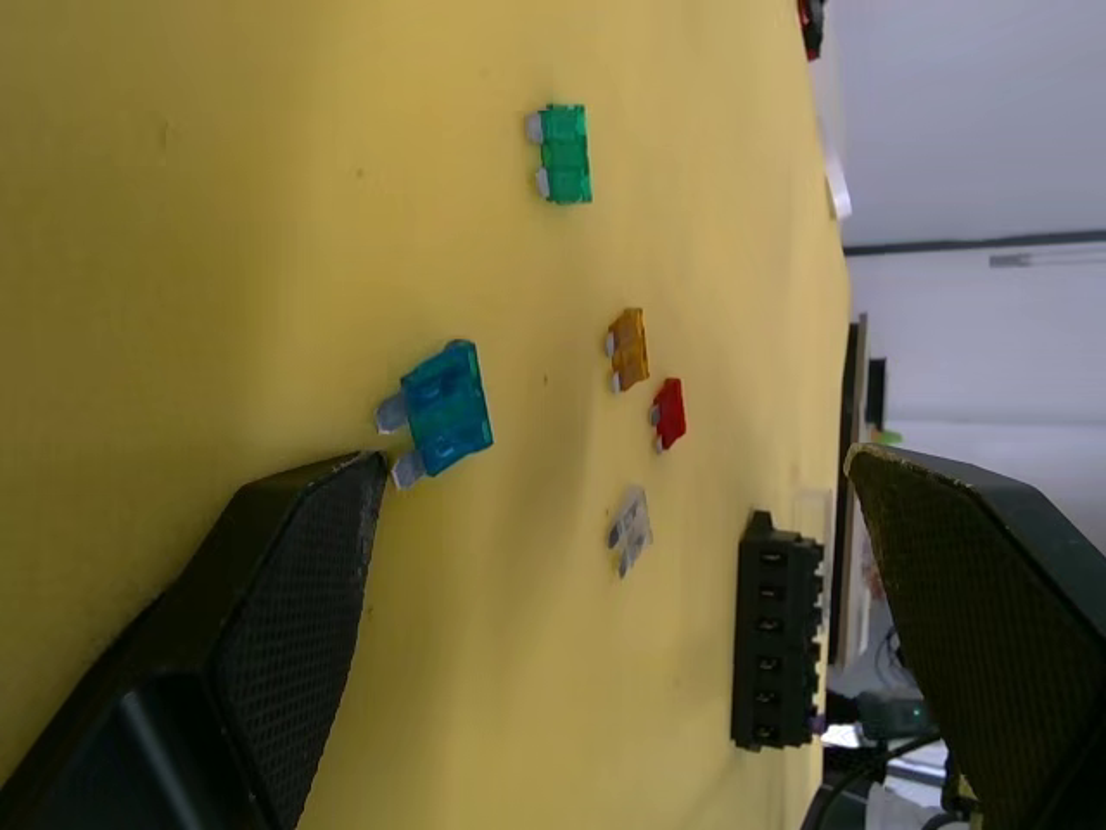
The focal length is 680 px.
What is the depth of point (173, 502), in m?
0.07
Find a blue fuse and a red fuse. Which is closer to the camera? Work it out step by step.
Blue fuse: at (439, 402), depth ~ 10.3 cm
Red fuse: at (666, 415), depth ~ 20.1 cm
Depths: 10.3 < 20.1
Closer: blue fuse
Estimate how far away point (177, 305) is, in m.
0.07
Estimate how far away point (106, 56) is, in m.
0.06
